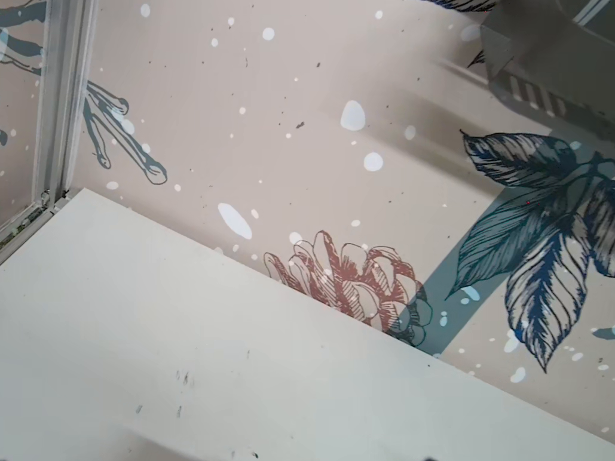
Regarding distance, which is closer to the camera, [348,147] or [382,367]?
[348,147]

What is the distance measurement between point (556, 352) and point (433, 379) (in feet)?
0.616

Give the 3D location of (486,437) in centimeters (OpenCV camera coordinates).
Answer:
(22.3, 25.4, 58.3)

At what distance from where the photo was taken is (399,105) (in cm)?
51.5

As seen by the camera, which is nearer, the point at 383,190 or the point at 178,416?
the point at 178,416

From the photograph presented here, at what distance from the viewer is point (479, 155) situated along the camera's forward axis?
54.4 cm

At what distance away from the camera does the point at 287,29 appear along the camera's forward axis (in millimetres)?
471

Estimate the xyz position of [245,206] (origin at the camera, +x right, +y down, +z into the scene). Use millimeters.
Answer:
(-91, -32, 574)

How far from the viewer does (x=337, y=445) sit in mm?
447

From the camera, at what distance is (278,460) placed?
0.395 metres

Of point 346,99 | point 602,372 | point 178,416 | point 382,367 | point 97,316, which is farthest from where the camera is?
point 602,372

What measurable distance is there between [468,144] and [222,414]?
0.405 meters

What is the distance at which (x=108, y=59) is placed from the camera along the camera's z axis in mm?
478

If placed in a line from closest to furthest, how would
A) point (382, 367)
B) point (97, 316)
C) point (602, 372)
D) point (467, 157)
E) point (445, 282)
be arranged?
point (97, 316)
point (467, 157)
point (382, 367)
point (445, 282)
point (602, 372)

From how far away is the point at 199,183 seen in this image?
1.827ft

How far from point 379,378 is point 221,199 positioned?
0.312m

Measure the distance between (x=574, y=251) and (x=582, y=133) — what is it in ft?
0.953

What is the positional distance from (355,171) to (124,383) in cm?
36.9

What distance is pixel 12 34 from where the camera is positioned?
36.8 cm

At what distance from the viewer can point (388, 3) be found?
46.4 cm

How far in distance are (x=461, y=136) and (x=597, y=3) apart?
154mm

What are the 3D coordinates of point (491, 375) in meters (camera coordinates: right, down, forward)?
(0.272, 0.213, 0.697)

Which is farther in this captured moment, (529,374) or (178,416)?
(529,374)
